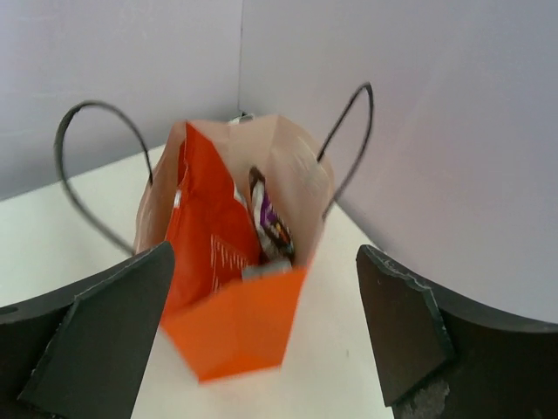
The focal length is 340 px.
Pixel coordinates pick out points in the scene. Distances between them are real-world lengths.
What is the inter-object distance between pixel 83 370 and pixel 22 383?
0.020 metres

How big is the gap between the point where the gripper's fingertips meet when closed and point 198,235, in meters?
0.148

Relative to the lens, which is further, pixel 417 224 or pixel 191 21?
pixel 191 21

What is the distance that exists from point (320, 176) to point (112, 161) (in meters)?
0.515

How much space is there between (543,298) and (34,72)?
2.499 ft

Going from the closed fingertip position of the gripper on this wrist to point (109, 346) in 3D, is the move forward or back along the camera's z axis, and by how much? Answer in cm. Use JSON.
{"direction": "back", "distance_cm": 5.5}

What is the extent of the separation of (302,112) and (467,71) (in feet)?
1.057

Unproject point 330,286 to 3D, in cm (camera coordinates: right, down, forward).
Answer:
(8.3, 11.6, 54.9)

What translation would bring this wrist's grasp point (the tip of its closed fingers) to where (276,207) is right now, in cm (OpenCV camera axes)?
(0.3, -2.6, 27.8)

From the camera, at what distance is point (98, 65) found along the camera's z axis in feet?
1.792

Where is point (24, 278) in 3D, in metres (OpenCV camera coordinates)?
(-0.372, 0.093, 0.494)

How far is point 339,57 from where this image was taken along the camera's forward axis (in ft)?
1.709

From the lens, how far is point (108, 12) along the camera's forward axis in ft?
1.642

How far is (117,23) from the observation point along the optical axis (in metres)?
0.517

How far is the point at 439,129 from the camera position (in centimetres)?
43.9

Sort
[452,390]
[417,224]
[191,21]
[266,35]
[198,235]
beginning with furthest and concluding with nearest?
1. [266,35]
2. [191,21]
3. [417,224]
4. [198,235]
5. [452,390]

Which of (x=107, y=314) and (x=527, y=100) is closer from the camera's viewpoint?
(x=107, y=314)

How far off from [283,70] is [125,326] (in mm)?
619

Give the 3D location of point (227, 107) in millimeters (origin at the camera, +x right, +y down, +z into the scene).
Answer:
(-119, -244, 778)

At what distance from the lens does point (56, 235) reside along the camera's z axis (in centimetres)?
53.9

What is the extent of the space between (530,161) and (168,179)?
0.377 meters

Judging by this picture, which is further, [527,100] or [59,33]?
[59,33]

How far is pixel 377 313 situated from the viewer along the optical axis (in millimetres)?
122

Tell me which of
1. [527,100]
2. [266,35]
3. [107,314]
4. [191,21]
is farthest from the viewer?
[266,35]

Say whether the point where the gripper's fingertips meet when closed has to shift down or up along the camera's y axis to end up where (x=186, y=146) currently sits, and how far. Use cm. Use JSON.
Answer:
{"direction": "up", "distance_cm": 7.9}

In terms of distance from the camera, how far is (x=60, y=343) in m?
0.074

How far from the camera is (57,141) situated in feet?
1.945
